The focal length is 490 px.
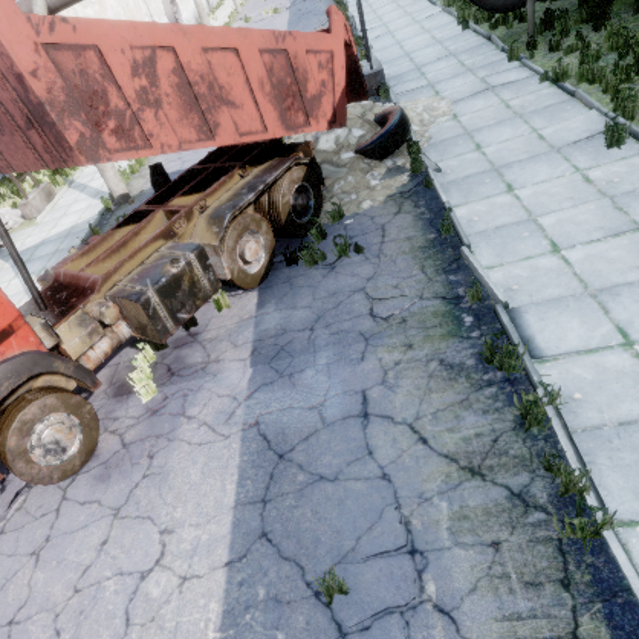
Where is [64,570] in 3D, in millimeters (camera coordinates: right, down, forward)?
(-2950, 2921, 5059)

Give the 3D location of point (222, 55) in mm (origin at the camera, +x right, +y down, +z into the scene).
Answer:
(-1411, -3631, 7153)

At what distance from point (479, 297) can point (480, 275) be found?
43 cm

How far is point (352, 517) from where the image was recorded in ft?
15.8

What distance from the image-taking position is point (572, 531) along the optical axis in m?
4.16

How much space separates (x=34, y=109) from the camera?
541 centimetres

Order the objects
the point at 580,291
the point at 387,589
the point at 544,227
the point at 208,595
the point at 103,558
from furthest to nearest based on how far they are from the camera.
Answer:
the point at 544,227
the point at 580,291
the point at 103,558
the point at 208,595
the point at 387,589

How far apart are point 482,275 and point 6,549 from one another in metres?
7.23

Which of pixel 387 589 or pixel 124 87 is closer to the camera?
pixel 387 589

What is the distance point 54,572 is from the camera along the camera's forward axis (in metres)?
5.07

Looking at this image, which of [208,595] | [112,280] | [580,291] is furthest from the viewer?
[112,280]

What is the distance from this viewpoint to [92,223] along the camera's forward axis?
549 inches

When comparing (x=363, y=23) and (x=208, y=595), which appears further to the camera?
(x=363, y=23)

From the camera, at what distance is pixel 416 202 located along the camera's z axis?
9572mm

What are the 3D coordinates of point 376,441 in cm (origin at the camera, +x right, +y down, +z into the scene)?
(61, 139, 550)

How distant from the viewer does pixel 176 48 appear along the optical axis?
21.3 feet

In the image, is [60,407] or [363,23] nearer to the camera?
[60,407]

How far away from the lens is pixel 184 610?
4404mm

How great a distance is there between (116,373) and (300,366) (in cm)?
335

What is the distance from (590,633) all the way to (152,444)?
510 cm

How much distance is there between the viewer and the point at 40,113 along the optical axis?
5347 mm

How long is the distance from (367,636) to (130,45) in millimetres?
6770

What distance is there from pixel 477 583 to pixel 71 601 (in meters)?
4.16
